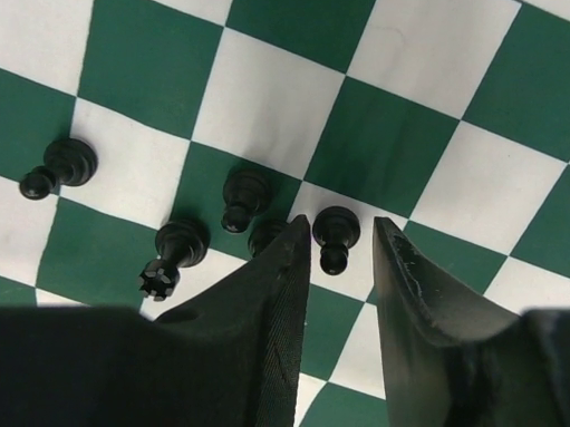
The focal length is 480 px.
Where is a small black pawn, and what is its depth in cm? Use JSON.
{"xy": [335, 231], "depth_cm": 15.2}
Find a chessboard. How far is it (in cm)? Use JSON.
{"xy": [466, 80], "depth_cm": 14.0}
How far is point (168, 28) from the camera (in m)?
0.137
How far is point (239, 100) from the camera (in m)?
0.144
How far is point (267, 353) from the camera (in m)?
0.068
